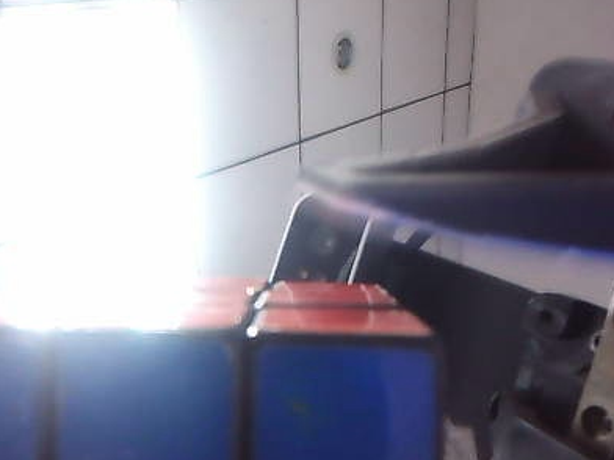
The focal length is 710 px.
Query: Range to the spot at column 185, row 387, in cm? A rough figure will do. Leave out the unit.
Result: 7
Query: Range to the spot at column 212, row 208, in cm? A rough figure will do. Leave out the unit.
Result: 232
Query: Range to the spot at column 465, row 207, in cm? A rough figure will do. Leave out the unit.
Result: 12
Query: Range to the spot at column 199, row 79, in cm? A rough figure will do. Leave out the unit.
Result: 214
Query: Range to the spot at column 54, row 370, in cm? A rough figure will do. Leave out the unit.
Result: 7
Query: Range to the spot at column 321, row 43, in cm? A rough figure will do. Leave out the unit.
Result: 256
